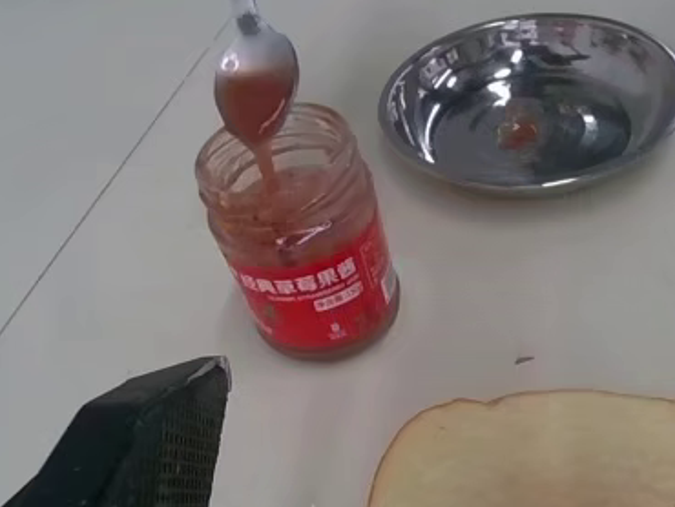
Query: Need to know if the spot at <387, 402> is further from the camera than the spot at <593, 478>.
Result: yes
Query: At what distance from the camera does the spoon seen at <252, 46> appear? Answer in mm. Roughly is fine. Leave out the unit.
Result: 221
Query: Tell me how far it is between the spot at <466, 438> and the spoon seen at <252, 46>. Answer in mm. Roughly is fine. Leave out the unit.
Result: 139
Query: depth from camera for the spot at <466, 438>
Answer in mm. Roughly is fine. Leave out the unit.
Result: 231
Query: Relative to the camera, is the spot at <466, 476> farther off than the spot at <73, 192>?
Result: no
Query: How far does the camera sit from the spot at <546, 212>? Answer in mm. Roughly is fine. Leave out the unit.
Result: 314
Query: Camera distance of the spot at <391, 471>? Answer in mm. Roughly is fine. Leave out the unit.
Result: 233
